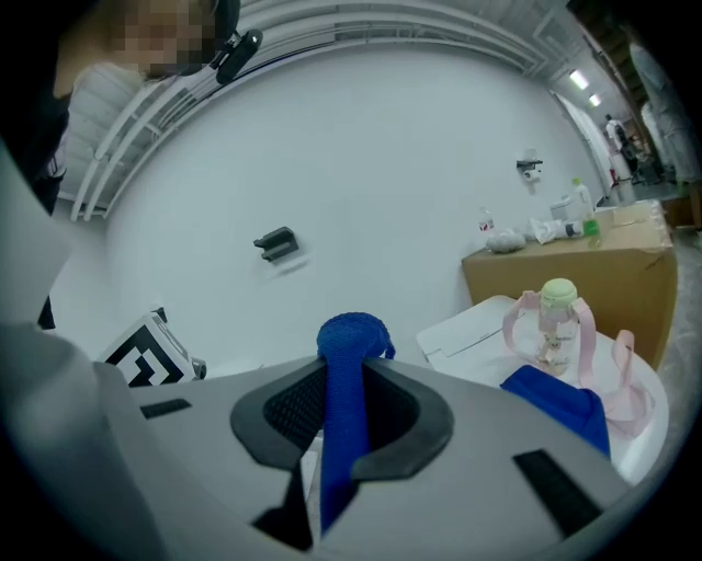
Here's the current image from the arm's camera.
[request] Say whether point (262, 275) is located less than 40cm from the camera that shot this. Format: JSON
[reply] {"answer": false}
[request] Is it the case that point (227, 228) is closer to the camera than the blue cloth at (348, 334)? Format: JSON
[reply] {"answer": false}
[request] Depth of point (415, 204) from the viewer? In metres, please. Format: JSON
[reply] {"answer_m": 0.754}
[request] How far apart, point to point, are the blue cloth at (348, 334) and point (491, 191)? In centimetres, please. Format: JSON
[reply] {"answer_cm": 120.0}
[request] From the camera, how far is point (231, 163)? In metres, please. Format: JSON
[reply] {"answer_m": 0.766}
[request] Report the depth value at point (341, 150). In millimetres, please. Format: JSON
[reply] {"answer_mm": 752}
